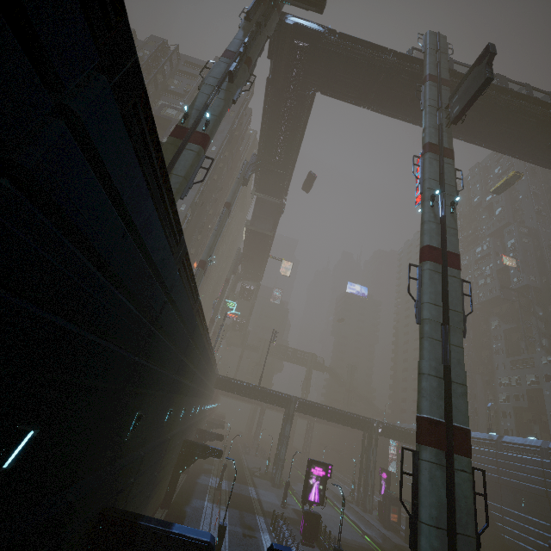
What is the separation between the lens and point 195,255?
47750mm

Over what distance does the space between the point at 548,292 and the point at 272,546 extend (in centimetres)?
6665

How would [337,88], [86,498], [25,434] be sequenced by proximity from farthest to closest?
[337,88] > [86,498] > [25,434]

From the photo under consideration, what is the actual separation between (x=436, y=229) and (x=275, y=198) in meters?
35.9

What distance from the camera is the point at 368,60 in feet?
89.4

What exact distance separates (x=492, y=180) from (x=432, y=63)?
216ft

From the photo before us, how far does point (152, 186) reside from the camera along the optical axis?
6.44 m

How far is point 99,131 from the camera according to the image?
12.1ft

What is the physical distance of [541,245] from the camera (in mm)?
54938

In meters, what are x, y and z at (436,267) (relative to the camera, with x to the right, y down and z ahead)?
(8.80, -0.45, 15.09)

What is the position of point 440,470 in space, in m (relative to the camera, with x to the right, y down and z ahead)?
(6.54, 7.74, 10.93)

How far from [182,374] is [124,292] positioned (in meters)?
10.2

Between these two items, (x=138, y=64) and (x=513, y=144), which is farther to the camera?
(x=513, y=144)

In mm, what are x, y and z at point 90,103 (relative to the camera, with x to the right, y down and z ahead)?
(-2281, -2121, 3402)

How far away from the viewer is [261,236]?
53.6 meters

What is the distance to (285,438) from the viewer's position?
135 feet

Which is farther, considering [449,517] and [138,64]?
[449,517]

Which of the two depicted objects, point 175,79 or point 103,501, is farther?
point 175,79

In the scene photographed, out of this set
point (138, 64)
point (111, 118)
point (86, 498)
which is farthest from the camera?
point (86, 498)

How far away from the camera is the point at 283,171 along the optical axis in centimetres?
4206

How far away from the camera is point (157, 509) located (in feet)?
71.8

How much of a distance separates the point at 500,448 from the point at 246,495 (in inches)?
1340

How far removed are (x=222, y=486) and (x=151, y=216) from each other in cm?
3745
